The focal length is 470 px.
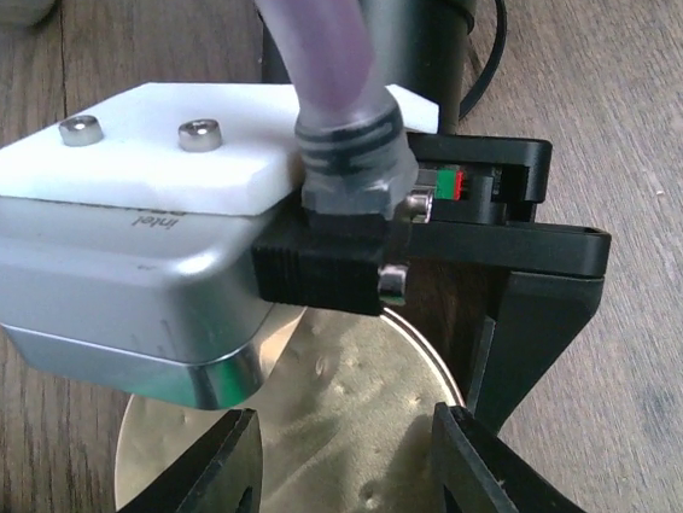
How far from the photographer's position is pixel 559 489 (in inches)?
5.79

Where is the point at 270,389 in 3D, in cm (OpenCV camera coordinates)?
(-1.7, 3.1, 11.0)

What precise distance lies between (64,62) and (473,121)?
0.204 m

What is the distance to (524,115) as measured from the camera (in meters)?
0.178

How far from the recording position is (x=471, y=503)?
0.073m

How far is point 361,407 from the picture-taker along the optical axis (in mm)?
102

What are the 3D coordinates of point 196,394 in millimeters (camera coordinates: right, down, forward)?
(-18, 17, 59)

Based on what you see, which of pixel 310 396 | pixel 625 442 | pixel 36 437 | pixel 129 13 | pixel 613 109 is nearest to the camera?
pixel 310 396

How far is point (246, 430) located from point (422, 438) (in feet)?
0.123

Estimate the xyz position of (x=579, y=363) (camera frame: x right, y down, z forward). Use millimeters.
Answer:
(79, 36, 154)

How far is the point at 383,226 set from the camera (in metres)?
0.056

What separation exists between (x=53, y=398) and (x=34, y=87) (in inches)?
6.12

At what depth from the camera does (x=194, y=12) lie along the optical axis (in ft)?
0.745

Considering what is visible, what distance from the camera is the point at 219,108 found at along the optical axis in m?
0.073

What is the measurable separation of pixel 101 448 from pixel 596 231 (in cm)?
19.1

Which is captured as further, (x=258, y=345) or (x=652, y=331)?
(x=652, y=331)

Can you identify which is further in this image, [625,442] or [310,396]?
[625,442]

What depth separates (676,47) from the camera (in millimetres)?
171

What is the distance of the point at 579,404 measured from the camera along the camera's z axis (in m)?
0.151

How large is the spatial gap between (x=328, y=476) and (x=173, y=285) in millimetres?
66

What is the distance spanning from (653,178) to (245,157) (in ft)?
0.527

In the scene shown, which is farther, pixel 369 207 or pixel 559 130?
pixel 559 130

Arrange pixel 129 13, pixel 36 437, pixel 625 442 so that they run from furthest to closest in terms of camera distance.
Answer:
pixel 129 13
pixel 36 437
pixel 625 442
